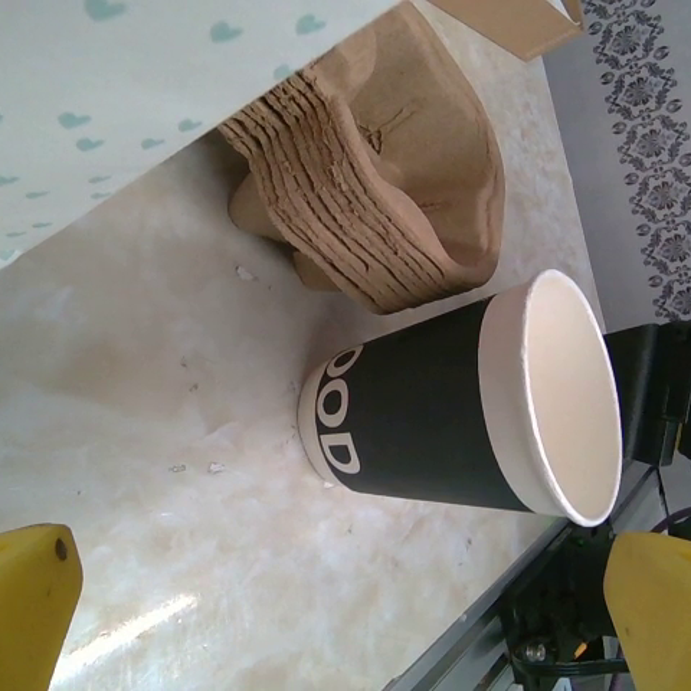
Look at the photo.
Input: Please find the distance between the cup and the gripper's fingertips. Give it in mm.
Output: roughly 94 millimeters
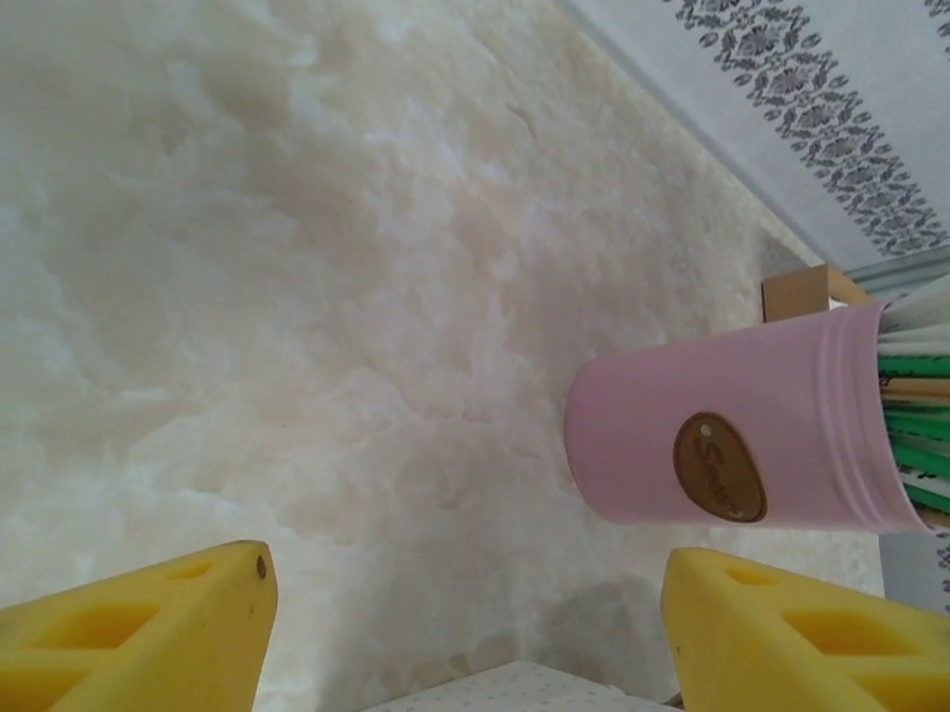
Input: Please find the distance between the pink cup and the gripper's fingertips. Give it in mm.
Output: roughly 205 millimeters
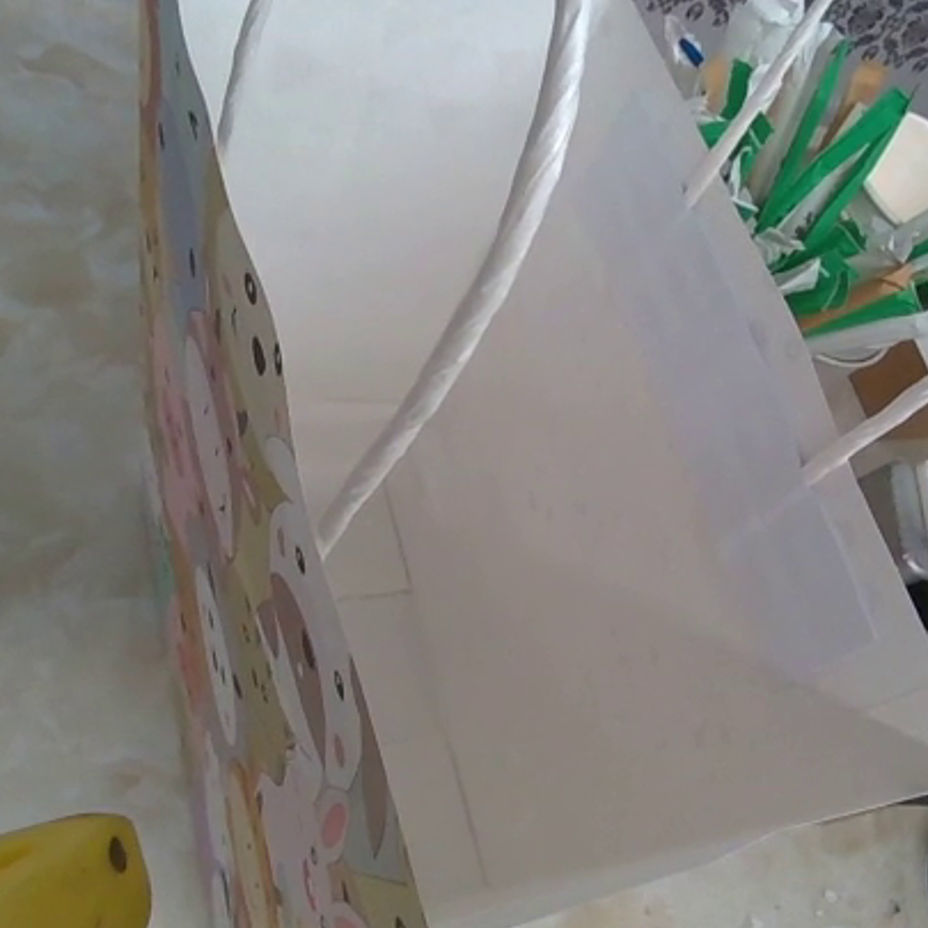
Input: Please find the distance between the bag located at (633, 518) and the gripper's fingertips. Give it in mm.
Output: roughly 159 millimeters
